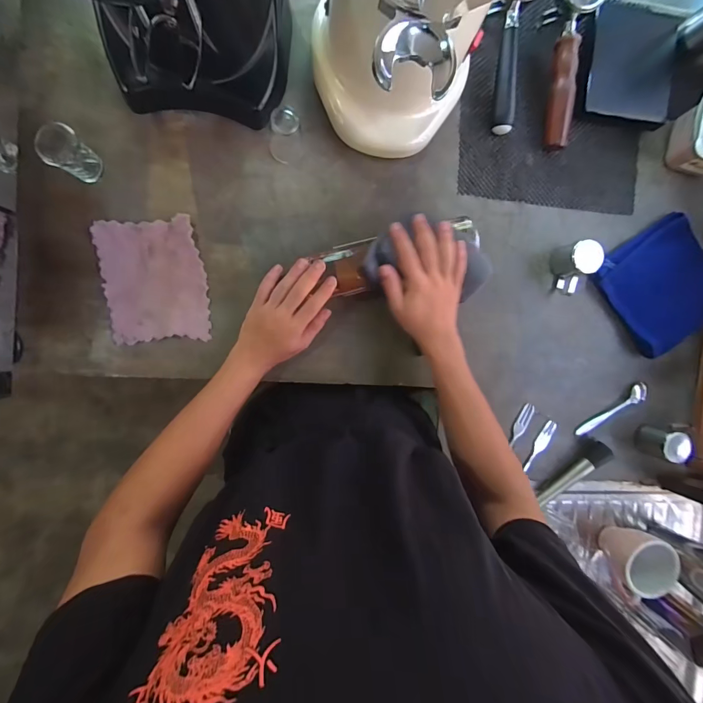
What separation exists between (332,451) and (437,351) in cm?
20.1

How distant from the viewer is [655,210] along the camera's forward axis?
0.564m

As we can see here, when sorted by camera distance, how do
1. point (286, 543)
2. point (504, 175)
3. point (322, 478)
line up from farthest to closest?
point (504, 175) → point (322, 478) → point (286, 543)

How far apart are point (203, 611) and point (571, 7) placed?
77.3cm

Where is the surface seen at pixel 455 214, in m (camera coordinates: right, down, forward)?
(0.153, -0.200, 0.530)

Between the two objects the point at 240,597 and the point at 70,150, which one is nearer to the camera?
the point at 240,597

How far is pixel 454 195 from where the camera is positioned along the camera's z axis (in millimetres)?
532

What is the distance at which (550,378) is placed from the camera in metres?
0.574

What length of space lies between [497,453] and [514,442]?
0.162m

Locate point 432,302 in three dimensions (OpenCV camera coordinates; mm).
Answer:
(102, -62, 459)

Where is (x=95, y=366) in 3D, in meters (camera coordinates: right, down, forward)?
(-0.344, 0.021, 0.487)

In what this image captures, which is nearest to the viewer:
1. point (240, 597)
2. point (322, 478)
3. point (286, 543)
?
point (240, 597)

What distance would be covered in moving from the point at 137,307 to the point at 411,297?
14.32 inches

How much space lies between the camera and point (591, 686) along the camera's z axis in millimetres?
193

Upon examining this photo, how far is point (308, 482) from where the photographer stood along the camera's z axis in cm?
29.9

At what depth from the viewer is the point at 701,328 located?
0.577 meters

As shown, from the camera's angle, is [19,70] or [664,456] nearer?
[19,70]

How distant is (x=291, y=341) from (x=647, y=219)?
1.896 feet

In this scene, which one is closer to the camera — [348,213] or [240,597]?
[240,597]

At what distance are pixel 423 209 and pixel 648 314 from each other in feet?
1.243

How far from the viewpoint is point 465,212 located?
1.731ft

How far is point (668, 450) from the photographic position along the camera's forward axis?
55.3 cm

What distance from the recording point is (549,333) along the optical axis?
0.568 metres
